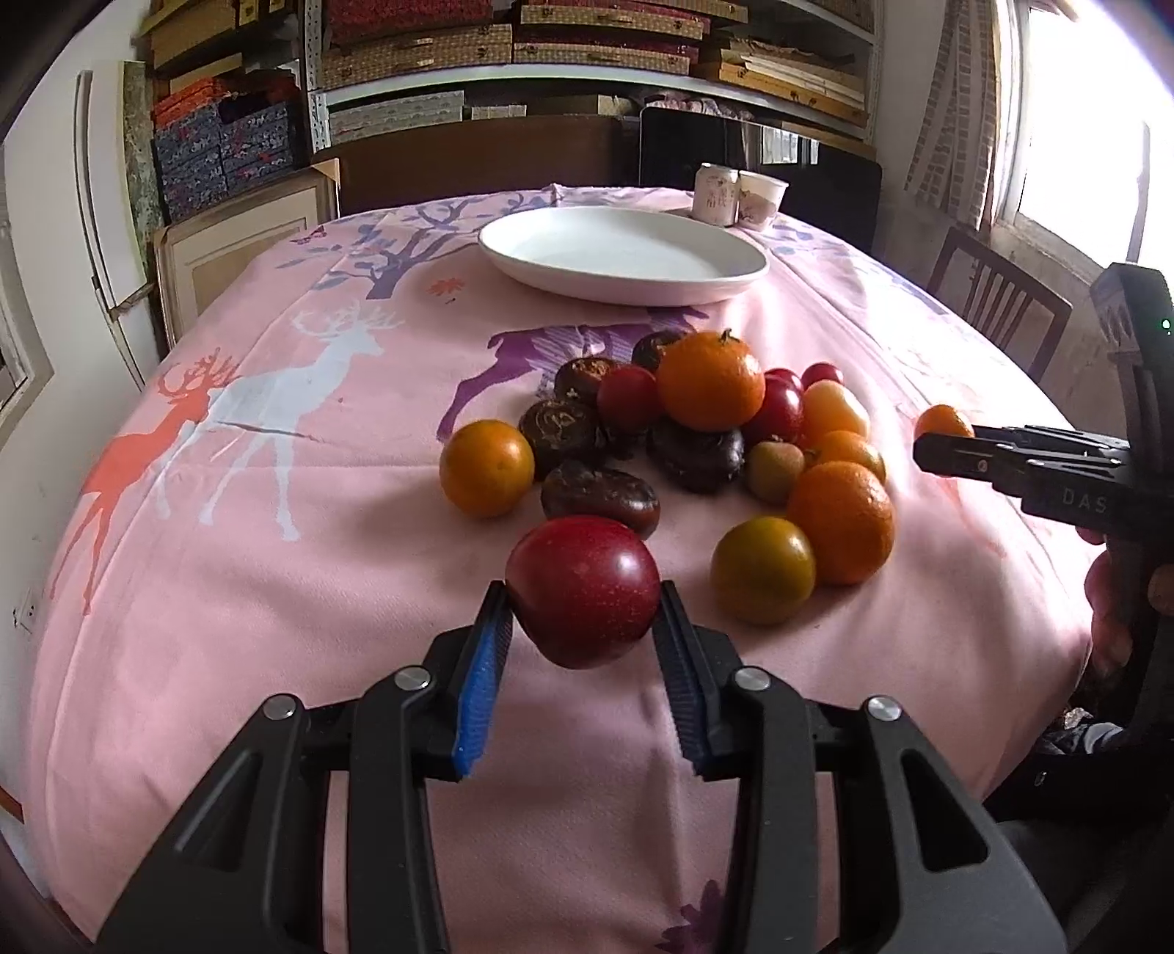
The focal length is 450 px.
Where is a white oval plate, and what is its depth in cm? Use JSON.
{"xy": [624, 254], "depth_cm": 40.5}
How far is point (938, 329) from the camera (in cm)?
36.4
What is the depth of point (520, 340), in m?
0.28
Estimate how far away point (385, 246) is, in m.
0.45
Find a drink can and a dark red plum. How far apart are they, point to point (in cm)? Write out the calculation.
Drink can: pixel (715, 194), depth ≈ 52.0 cm
Dark red plum: pixel (582, 591), depth ≈ 9.9 cm
Difference in the image plane ≈ 46.8 cm
Depth difference = 52.0 - 9.9 = 42.1 cm
Distance = sqrt(difference in the image plane^2 + depth difference^2) = sqrt(46.8^2 + 42.1^2) = 62.9 cm
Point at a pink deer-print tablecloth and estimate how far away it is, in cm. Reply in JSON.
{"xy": [293, 528], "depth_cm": 16.8}
